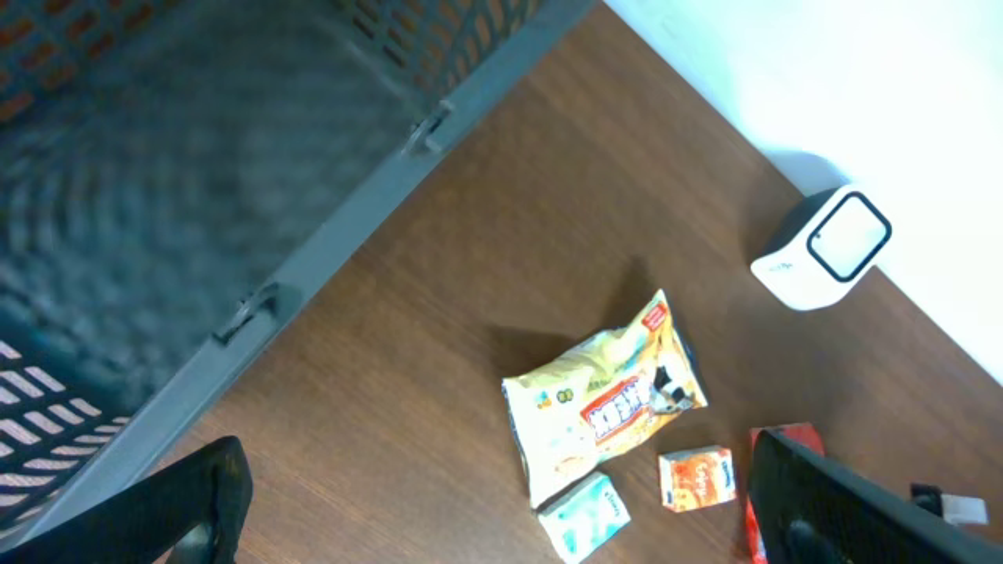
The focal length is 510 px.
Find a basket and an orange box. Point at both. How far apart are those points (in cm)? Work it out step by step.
Basket: pixel (228, 127), depth ≈ 42.4 cm
Orange box: pixel (698, 470), depth ≈ 52.7 cm
Gap in the image plane ≈ 54.3 cm
Depth gap = 52.7 - 42.4 = 10.3 cm
Total distance = sqrt(gap in the image plane^2 + depth gap^2) = sqrt(54.3^2 + 10.3^2) = 55.3 cm
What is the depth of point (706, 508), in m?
0.540
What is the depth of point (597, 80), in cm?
57.2
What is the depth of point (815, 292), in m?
0.557
